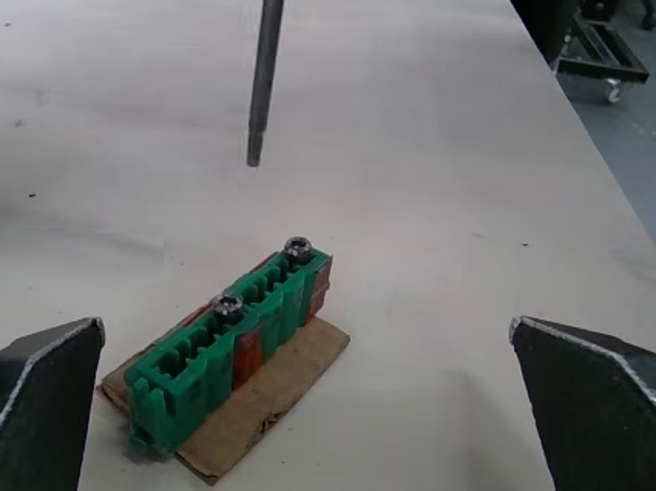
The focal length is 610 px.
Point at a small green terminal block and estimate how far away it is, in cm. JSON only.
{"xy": [216, 349], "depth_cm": 10.0}
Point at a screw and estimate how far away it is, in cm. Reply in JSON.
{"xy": [298, 247], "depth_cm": 11.9}
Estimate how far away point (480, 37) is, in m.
0.259
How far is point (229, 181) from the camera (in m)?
0.162
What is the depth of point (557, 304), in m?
0.134
